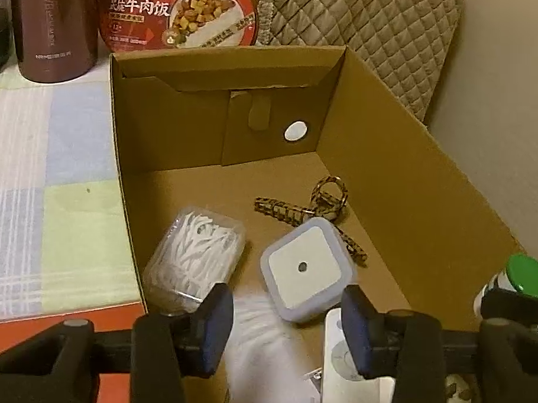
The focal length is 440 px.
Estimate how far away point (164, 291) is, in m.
0.301
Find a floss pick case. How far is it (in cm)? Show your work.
Pixel: (195, 262)
Endpoints: (159, 243), (229, 283)
Size in pixels = sqrt((229 - 159)^2 + (283 - 243)^2) = 81 px
True size: about 6.0 cm
Distance from the camera = focal length * true size / size in pixels = 440 * 6.0 / 81 = 32.6 cm
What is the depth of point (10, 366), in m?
0.070
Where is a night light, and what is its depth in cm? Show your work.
Pixel: (301, 276)
Endpoints: (270, 296), (345, 247)
Size in pixels = sqrt((345 - 270)^2 + (296 - 247)^2) = 90 px
True size: about 6.6 cm
Distance from the camera = focal length * true size / size in pixels = 440 * 6.6 / 90 = 32.3 cm
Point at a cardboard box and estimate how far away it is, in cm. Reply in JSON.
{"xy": [420, 179], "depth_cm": 32.8}
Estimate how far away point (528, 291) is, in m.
0.174
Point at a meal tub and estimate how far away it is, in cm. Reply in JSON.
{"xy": [180, 10], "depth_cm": 50.4}
